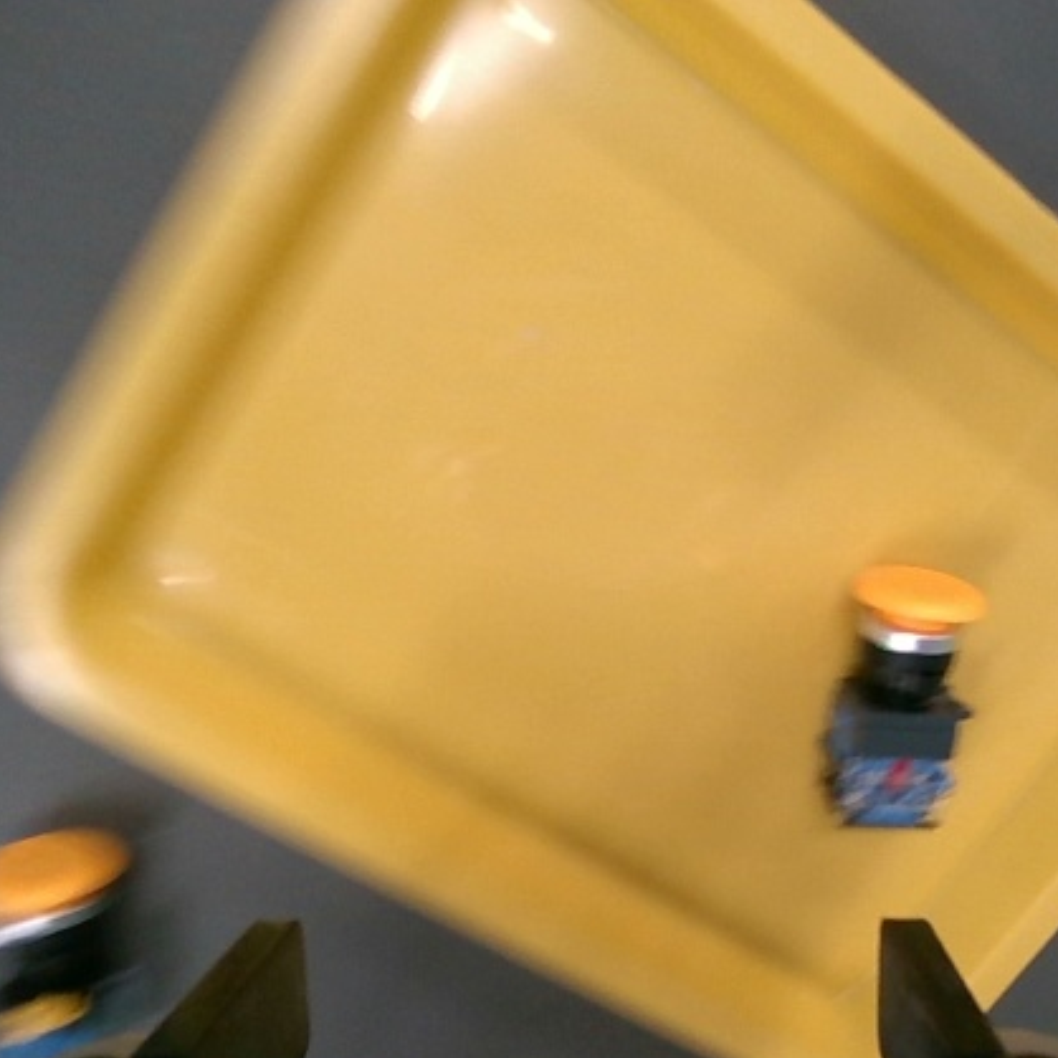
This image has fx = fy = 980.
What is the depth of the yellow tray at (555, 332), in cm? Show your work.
Real size ≈ 26.8 cm
Edges: (460, 925), (921, 101)
Size in pixels = √((921 − 460)² + (925 − 101)²) = 944 px
Depth = focal length × real size / size in pixels = 980 × 26.8 / 944 = 27.8 cm
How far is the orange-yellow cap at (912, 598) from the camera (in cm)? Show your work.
Real size ≈ 3.9 cm
Edges: (854, 589), (986, 611)
Size in pixels = √((986 − 854)² + (611 − 589)²) = 134 px
Depth = focal length × real size / size in pixels = 980 × 3.9 / 134 = 28.5 cm
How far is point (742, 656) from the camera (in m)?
0.316
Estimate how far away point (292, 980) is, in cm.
14.7
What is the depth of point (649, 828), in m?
0.329
